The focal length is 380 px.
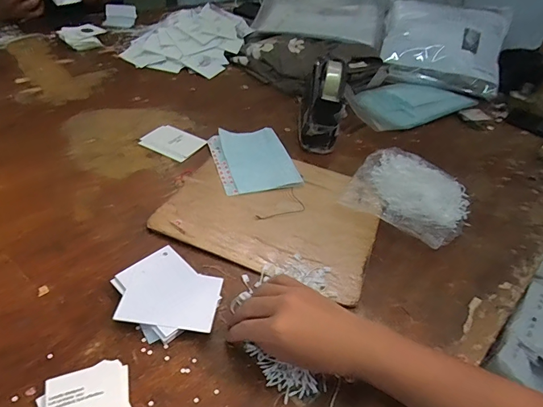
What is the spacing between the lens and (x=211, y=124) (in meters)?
0.71

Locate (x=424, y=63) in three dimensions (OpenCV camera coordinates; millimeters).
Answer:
(369, -337, 918)

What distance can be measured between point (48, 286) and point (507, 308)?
538 mm

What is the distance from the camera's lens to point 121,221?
50.4 cm

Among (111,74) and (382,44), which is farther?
(382,44)

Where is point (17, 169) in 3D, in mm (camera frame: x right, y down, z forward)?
(-373, -50, 558)

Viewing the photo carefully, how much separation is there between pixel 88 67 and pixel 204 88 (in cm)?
25.3

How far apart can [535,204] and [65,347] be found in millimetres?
707

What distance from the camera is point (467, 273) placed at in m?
0.50

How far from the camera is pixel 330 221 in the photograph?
538mm

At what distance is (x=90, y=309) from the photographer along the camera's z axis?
0.41 m

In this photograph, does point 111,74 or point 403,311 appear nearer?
point 403,311

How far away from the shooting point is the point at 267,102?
2.578 feet

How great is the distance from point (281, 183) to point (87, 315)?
31.7cm

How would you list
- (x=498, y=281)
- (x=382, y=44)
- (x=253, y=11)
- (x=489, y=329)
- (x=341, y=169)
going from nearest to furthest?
(x=489, y=329) < (x=498, y=281) < (x=341, y=169) < (x=382, y=44) < (x=253, y=11)

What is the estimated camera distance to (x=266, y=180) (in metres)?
0.59

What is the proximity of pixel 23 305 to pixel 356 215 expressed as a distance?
419 mm

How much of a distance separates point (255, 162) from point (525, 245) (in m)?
0.43

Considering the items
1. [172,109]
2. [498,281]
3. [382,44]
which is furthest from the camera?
[382,44]

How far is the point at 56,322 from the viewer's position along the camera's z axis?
15.51 inches

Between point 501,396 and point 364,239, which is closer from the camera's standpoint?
point 501,396

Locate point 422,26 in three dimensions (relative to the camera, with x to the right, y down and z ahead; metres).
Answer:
(0.394, -0.463, 0.994)

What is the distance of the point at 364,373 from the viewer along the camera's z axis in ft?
1.10
